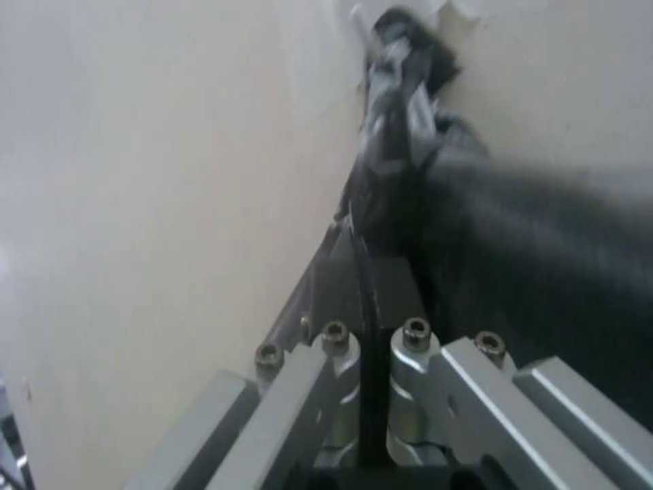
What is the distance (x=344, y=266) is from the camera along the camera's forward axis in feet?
0.409
